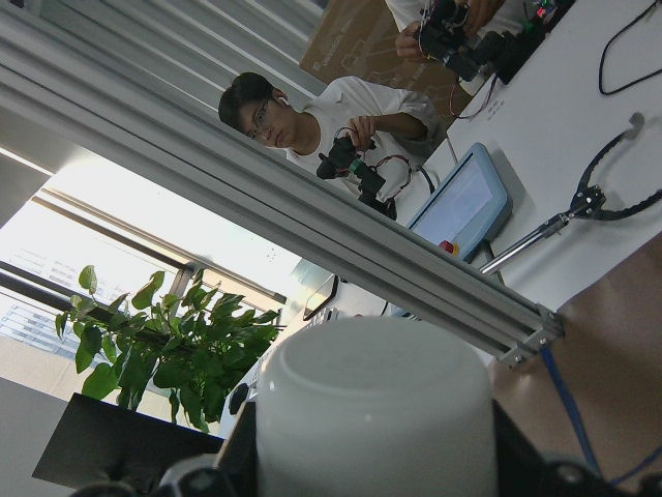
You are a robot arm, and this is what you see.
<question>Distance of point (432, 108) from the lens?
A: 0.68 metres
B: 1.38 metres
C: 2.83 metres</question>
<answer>B</answer>
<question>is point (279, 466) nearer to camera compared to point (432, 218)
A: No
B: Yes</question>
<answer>B</answer>
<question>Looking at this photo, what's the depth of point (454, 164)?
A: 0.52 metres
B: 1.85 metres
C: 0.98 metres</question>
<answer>C</answer>
